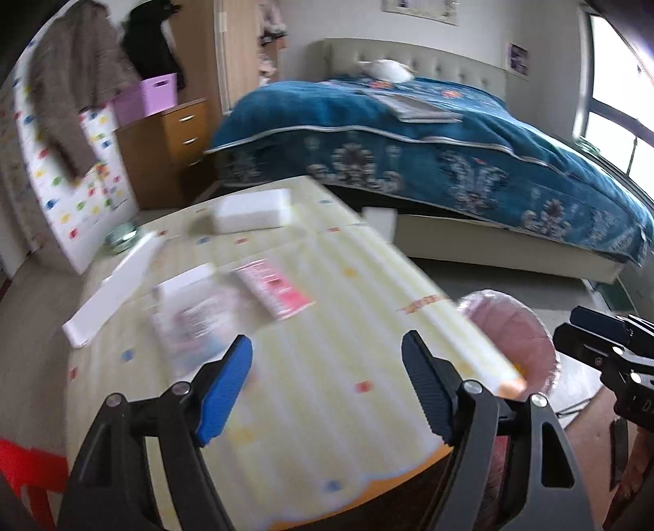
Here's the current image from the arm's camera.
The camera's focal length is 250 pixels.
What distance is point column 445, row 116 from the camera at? 0.408 m, roughly.
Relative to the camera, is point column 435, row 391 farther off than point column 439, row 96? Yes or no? no
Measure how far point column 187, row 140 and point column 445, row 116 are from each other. The distance is about 1.315 m.
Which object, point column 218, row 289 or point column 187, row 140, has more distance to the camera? That would be point column 187, row 140.
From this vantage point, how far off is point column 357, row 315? Close to 0.233 m.
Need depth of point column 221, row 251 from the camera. About 0.303 m from the camera.
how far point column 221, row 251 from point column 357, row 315 Best guess: 0.191 m.
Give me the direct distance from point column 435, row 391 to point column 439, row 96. About 2.070 m apart.
